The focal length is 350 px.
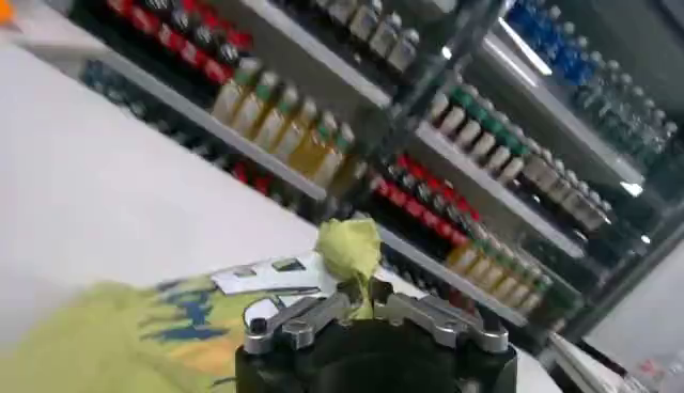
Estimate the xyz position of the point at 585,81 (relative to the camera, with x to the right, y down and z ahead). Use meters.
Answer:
(0.833, -0.410, 1.203)

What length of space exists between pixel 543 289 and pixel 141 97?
5.363ft

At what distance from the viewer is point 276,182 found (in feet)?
4.19

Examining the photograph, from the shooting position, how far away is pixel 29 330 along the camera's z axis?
0.21m

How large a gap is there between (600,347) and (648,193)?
1.56 meters

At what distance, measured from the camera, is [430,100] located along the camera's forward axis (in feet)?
3.29

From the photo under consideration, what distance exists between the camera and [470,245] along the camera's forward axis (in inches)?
50.94

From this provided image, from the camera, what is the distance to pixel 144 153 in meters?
0.46

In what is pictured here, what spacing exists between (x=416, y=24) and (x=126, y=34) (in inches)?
36.56

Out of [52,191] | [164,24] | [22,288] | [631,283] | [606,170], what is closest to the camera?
[22,288]

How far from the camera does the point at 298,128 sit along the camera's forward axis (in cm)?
108.9

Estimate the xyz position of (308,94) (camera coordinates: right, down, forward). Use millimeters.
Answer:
(-130, -400, 1325)

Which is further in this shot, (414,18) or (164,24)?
(414,18)

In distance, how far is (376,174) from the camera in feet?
3.45

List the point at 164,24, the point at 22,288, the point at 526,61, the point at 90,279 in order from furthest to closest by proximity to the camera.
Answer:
the point at 526,61 > the point at 164,24 > the point at 90,279 > the point at 22,288

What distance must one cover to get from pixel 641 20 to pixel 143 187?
4.998 feet

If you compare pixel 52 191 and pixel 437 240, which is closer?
pixel 52 191

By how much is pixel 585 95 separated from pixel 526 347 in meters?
0.97

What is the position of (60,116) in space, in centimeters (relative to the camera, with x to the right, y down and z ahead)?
(-33.2, -9.9, 41.0)

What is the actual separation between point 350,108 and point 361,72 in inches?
11.76

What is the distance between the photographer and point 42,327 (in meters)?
0.21

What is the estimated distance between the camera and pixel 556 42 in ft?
3.75

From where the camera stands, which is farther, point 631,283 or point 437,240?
point 631,283
